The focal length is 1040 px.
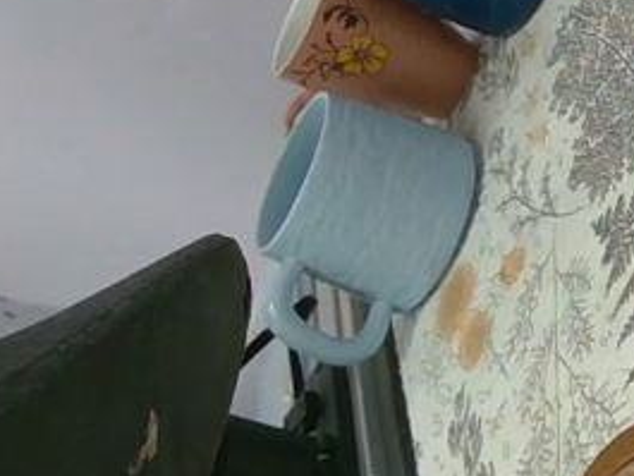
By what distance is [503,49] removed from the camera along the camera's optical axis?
0.57 m

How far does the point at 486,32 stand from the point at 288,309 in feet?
0.61

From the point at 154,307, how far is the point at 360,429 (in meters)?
0.46

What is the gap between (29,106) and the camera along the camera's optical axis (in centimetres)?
78.5

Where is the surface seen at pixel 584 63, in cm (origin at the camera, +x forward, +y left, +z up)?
(46.5, -12.4, 8.1)

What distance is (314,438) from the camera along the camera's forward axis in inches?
22.61

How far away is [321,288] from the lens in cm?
63.9

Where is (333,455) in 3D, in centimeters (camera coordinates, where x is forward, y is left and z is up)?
(56.4, -1.2, -11.2)

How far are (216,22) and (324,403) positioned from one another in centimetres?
29.3

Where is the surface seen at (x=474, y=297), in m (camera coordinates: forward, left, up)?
(0.493, -0.076, -0.028)

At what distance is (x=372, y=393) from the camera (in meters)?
0.58

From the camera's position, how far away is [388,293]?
0.54 metres

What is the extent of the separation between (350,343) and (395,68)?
0.16 m

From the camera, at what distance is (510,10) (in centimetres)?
55.0

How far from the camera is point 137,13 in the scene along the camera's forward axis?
2.467 ft

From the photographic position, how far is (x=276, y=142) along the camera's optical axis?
31.81 inches

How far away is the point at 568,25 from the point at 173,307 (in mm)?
412
